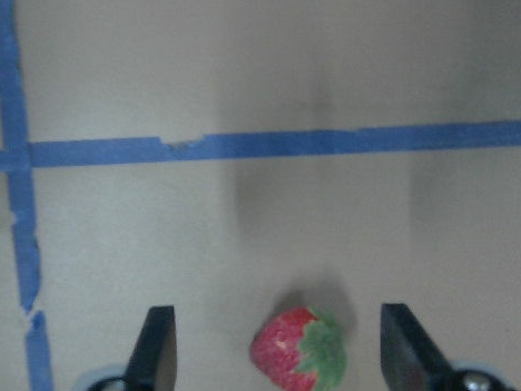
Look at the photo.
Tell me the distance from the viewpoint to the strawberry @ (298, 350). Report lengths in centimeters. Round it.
18

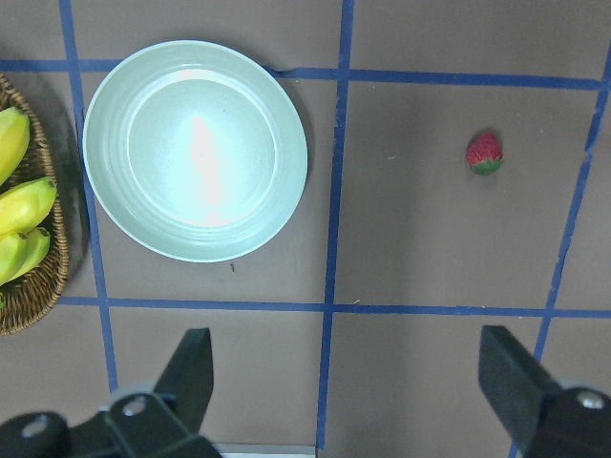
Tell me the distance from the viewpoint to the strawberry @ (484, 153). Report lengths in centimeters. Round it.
40

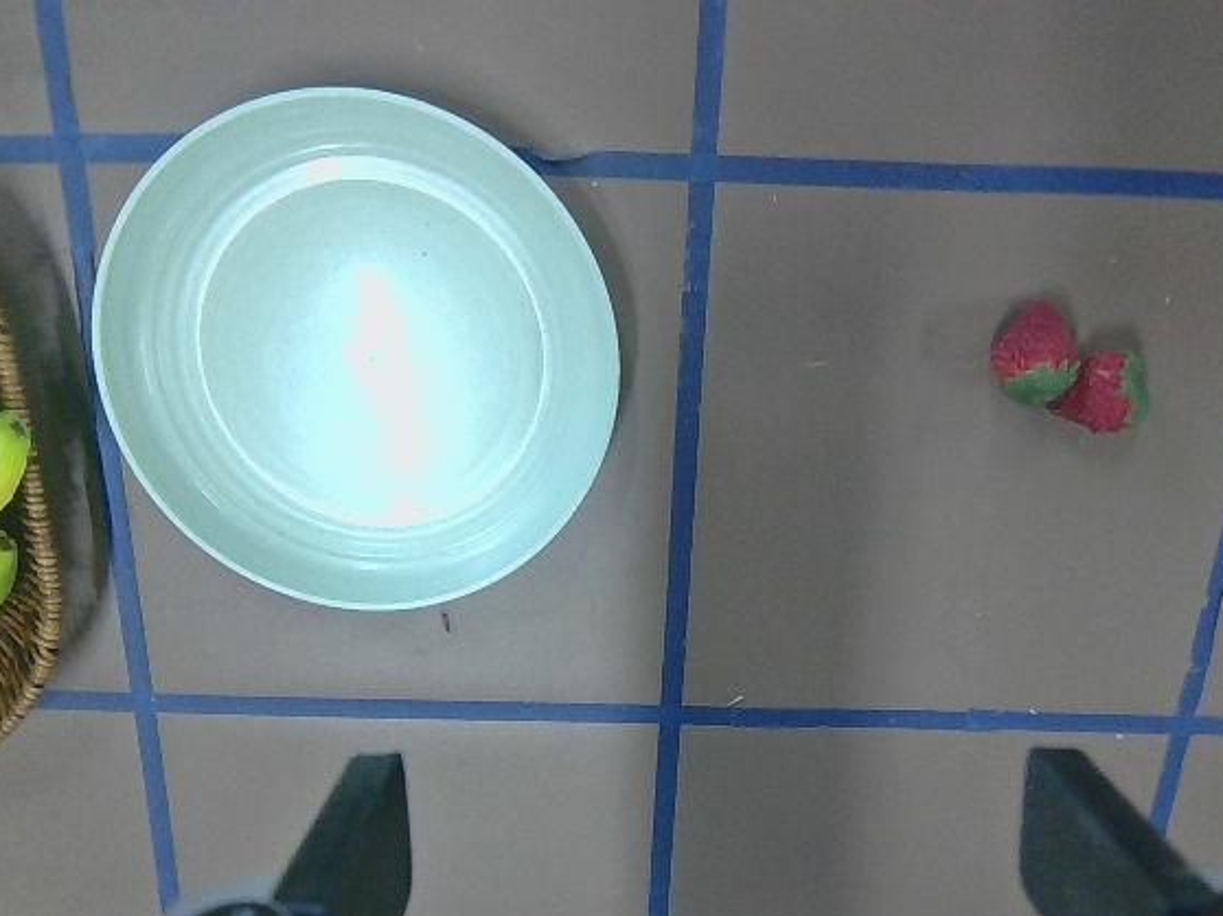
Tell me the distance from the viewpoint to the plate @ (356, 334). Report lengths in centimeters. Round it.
40

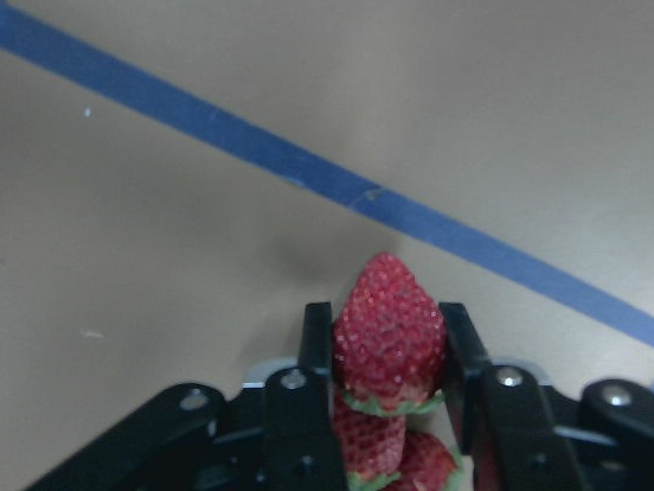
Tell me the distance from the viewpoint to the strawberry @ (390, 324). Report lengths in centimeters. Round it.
13

